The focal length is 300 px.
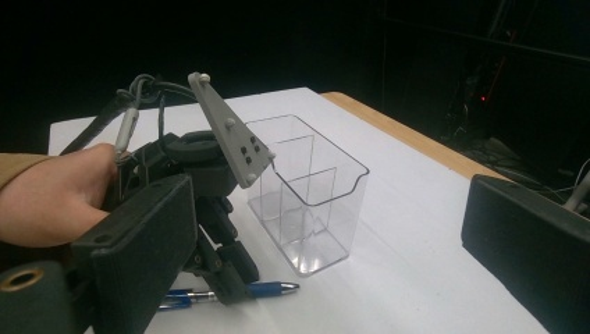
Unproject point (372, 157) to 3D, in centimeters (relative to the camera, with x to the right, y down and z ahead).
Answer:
(12.0, -1.4, 47.1)

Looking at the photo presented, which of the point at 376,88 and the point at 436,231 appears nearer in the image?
the point at 436,231

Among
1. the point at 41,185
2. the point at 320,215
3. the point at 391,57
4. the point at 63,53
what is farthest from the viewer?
the point at 391,57

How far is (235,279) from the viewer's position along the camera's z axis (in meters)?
0.229

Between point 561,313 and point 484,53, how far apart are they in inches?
90.76

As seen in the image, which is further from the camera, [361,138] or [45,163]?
[361,138]

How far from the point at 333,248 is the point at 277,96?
1.530 ft

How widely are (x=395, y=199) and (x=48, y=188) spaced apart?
34.4cm

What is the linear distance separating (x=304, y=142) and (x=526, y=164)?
2088mm

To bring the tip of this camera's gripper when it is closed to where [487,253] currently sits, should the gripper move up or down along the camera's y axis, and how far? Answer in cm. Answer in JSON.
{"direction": "down", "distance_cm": 1.7}

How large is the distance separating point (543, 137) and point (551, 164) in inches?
6.46

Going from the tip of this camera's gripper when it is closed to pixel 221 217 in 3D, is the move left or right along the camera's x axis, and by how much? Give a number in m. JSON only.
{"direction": "left", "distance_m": 0.068}

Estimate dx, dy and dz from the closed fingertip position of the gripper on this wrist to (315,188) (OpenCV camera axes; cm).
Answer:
(1.0, 1.4, 17.1)

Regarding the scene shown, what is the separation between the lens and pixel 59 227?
170mm

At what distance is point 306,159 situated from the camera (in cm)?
31.7

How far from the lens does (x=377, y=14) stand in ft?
4.596

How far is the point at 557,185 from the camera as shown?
5.508ft

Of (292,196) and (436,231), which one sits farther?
(436,231)

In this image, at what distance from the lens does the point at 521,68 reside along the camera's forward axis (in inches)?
70.70

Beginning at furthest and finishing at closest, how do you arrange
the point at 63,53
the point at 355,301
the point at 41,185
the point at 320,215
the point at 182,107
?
the point at 63,53 → the point at 182,107 → the point at 355,301 → the point at 320,215 → the point at 41,185

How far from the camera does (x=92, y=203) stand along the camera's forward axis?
7.43 inches

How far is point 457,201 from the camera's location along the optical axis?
0.389 m

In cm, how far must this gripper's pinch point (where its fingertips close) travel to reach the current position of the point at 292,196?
13.2

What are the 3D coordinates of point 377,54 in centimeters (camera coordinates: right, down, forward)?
(42.3, -57.3, 154.4)

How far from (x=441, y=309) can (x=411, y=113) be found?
61.26 inches

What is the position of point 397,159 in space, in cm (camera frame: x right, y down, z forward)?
(15.9, -1.2, 47.2)

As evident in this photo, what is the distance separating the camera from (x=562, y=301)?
6.3 cm
